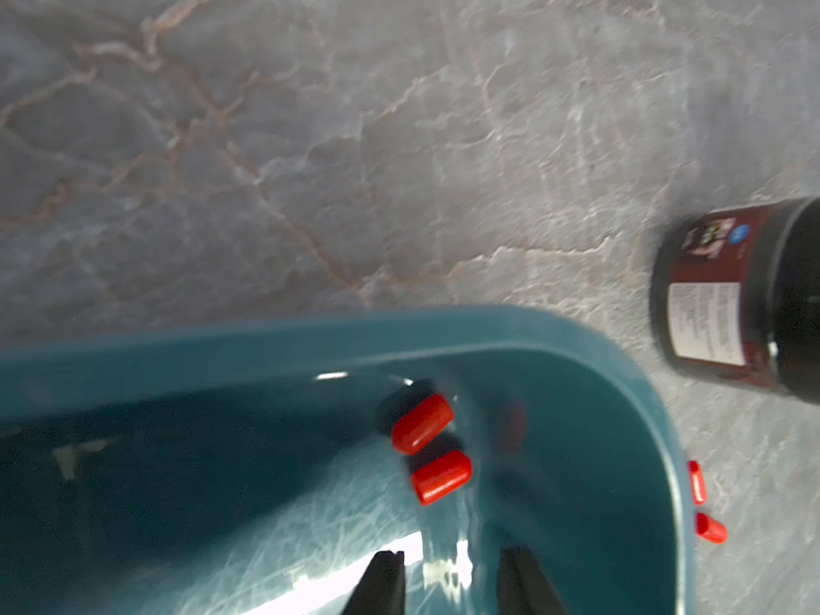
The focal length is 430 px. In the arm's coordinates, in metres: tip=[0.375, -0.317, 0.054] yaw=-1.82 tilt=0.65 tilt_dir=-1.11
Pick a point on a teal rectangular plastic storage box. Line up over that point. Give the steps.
Teal rectangular plastic storage box: at (111, 516)
Going straight down, the gripper lands at: (386, 509)
Error right in the image ≈ -0.064 m
Error up in the image ≈ 0.013 m
Image right, in the arm's axes = (cos(yaw), sin(yaw)) = (cos(-1.82), sin(-1.82)) = (-0.247, -0.969)
Image up, in the arm's axes = (-sin(yaw), cos(yaw)) = (0.969, -0.247)
Move = error right × image right + error up × image up = -0.064 × (-0.247, -0.969) + 0.013 × (0.969, -0.247) = (0.028, 0.059) m
Target = tip + move = (0.375, -0.317) + (0.028, 0.059) = (0.403, -0.258) m
Length of the move = √(0.028² + 0.059²) = 0.065 m
Lined up already (within 0.02 m)? 0.065 ≥ 0.02, so no
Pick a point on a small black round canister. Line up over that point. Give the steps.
Small black round canister: at (780, 282)
Going straight down, the gripper lands at: (386, 509)
Error right in the image ≈ 0.114 m
Error up in the image ≈ 0.061 m
Image right, in the arm's axes = (cos(yaw), sin(yaw)) = (cos(-1.82), sin(-1.82)) = (-0.247, -0.969)
Image up, in the arm's axes = (-sin(yaw), cos(yaw)) = (0.969, -0.247)
Move = error right × image right + error up × image up = 0.114 × (-0.247, -0.969) + 0.061 × (0.969, -0.247) = (0.031, -0.126) m
Target = tip + move = (0.375, -0.317) + (0.031, -0.126) = (0.406, -0.443) m
Length of the move = √(0.031² + (-0.126)²) = 0.130 m
Lined up already (within 0.02 m)? 0.130 ≥ 0.02, so no
